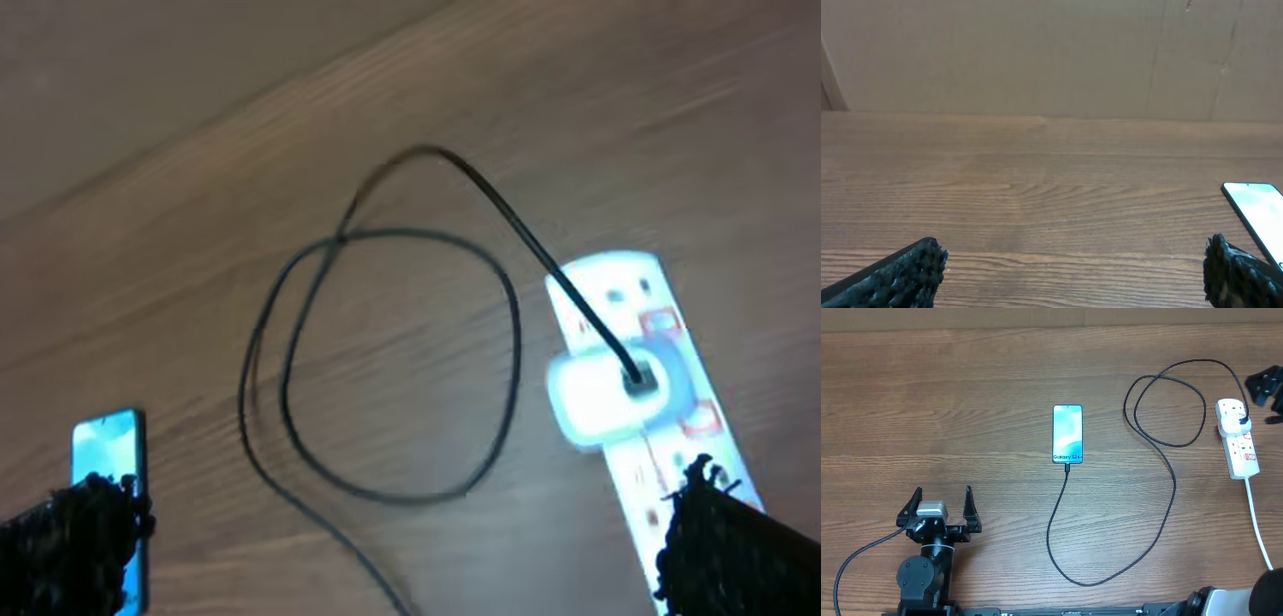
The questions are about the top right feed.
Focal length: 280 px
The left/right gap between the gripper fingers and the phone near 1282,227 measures 0.25 m right.
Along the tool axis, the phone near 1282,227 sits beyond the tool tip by 0.19 m.
